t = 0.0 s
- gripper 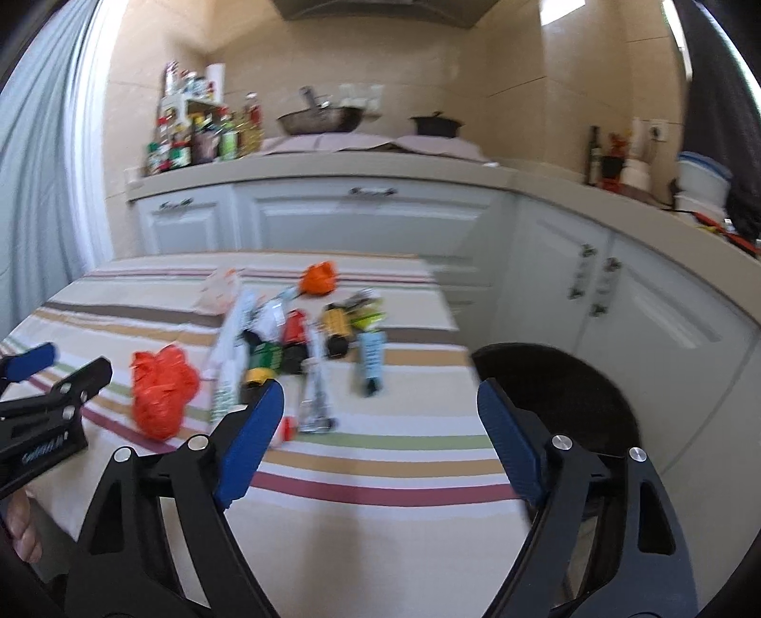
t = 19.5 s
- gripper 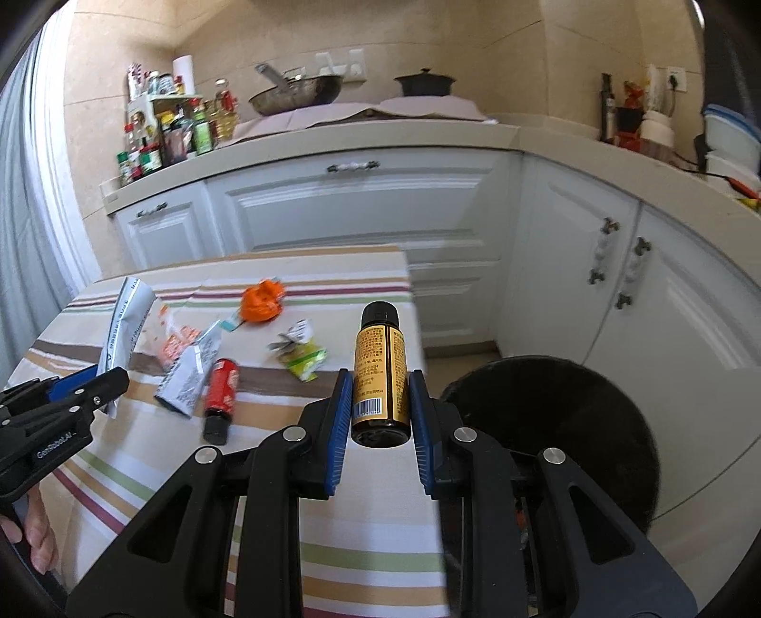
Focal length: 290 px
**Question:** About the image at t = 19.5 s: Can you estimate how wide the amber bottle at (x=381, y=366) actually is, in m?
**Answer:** 0.022 meters

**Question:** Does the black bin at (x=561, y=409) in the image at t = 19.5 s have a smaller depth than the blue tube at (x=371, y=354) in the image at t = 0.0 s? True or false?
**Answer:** false

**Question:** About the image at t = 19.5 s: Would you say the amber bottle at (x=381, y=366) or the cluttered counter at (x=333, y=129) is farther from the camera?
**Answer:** the cluttered counter

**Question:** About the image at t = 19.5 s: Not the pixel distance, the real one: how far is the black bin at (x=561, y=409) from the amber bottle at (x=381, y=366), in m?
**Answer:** 0.316 meters

